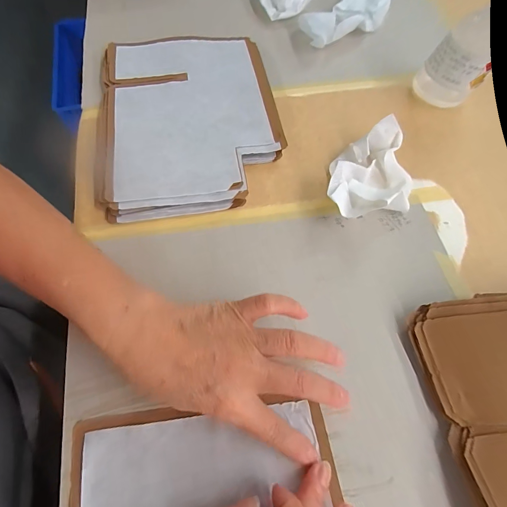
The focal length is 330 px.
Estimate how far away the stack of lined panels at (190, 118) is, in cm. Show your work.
Endpoints: (96, 139), (286, 140)
Physical size: about 22.7 cm
Size in pixels = sqrt((286 - 96)^2 + (140 - 139)^2) = 190 px
Distance = focal length * physical size / size in pixels = 330 * 22.7 / 190 = 39.4 cm
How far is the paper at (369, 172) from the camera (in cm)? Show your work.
Endpoints: (392, 114), (392, 211)
Physical size: about 10.2 cm
Size in pixels = 211 - 114 = 97 px
Distance = focal length * physical size / size in pixels = 330 * 10.2 / 97 = 34.7 cm
